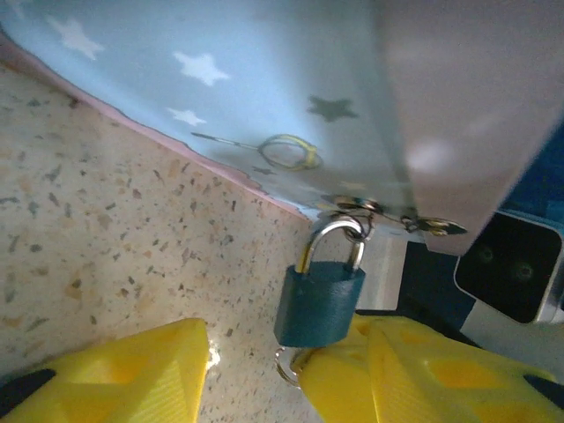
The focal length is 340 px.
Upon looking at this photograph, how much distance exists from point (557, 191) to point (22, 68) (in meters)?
0.740

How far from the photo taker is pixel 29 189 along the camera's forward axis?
2.40 inches

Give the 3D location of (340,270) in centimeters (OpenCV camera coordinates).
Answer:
(1.8, 1.9, 10.6)

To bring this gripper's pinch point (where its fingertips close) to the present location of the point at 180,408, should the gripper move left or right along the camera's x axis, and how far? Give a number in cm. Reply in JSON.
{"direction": "left", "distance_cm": 2.3}

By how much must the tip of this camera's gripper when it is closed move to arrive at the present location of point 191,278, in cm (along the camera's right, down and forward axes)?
(-2.9, -1.4, 1.1)

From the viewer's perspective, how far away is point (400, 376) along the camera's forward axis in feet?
0.227

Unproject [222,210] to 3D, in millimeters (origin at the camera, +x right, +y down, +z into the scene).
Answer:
(-20, 0, 113)

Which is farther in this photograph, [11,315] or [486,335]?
[486,335]

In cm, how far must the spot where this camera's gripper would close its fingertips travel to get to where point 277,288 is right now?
6.6

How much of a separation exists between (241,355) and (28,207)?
102mm

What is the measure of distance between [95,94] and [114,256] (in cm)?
3.6

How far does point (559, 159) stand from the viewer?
1.933 feet

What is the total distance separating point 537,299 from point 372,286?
0.237 meters

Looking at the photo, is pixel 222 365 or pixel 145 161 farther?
pixel 222 365

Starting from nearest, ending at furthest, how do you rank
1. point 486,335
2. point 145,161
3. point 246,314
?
point 145,161
point 246,314
point 486,335

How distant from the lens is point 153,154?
0.277 feet

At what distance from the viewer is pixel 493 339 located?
0.512 feet

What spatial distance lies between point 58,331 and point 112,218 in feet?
0.083

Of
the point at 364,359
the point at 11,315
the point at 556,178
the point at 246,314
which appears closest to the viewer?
the point at 11,315

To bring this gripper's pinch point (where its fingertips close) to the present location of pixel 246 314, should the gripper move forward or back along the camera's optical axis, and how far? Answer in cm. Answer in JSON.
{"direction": "forward", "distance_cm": 4.4}

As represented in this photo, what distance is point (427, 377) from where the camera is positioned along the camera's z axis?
0.202 feet

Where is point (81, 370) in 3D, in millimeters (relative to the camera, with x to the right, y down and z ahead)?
(-38, 30, 64)

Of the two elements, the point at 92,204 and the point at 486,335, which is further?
the point at 486,335

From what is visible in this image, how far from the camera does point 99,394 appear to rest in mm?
58

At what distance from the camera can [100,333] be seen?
78mm

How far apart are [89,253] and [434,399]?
0.072 meters

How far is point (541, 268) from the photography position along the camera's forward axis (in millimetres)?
136
